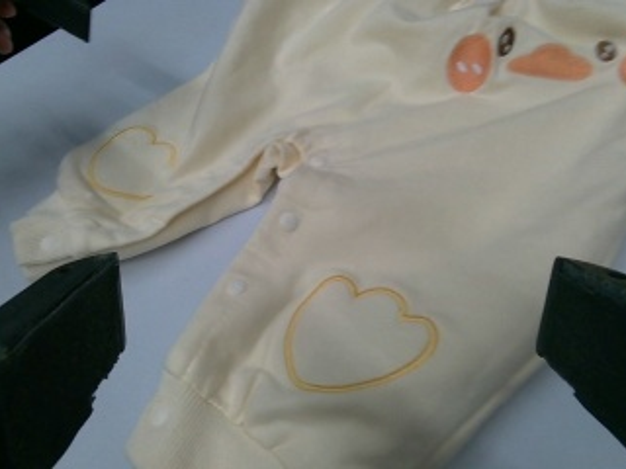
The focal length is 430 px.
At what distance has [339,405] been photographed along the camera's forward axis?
0.169 meters

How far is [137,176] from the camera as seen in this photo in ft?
0.935

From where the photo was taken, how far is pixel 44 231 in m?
0.262

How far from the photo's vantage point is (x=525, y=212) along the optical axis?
8.25 inches

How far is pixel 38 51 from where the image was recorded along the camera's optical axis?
0.474 metres

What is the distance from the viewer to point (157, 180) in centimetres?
28.0

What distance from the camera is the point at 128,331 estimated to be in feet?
0.728

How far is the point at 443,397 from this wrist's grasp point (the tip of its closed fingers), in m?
0.092

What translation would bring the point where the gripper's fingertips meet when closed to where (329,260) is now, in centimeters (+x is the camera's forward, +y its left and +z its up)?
(9.9, -0.6, -0.7)

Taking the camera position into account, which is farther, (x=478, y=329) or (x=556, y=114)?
(x=556, y=114)

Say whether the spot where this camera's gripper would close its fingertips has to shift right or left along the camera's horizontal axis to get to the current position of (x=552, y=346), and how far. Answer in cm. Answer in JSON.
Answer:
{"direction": "right", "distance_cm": 4.7}

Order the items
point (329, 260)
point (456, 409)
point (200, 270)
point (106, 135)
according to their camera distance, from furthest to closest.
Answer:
point (106, 135) > point (200, 270) > point (329, 260) > point (456, 409)

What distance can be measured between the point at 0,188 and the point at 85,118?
0.090 meters

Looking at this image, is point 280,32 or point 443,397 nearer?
point 443,397

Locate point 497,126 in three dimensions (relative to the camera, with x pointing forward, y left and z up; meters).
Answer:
(0.243, -0.103, 0.061)

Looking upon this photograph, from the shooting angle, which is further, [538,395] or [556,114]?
[556,114]

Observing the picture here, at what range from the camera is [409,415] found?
16.5 centimetres

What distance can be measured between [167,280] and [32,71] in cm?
37.1

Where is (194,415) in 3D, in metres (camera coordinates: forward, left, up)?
(0.180, 0.051, -0.078)

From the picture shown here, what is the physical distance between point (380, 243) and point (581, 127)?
0.126 m

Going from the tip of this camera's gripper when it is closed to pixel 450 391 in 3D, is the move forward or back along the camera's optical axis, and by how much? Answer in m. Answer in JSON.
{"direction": "forward", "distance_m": 0.055}

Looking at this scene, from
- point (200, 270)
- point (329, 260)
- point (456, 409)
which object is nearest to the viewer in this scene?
point (456, 409)

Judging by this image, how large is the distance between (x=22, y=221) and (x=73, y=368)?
26.0cm

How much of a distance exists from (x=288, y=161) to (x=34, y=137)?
26.3cm

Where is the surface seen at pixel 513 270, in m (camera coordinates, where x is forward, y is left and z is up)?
(0.192, -0.088, -0.016)

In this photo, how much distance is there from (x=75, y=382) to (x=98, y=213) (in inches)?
8.72

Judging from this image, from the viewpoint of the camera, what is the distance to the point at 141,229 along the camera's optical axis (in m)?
0.249
